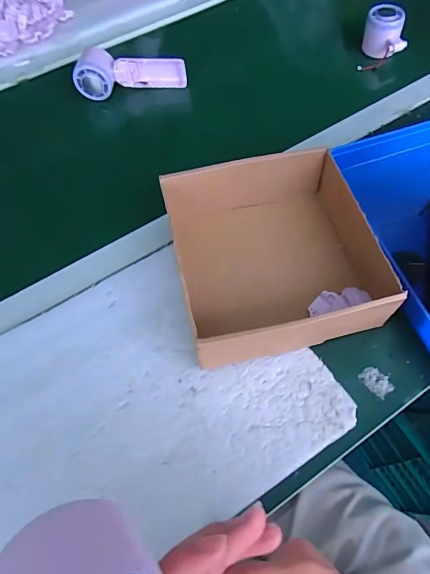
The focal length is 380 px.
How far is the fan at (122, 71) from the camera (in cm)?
59.0
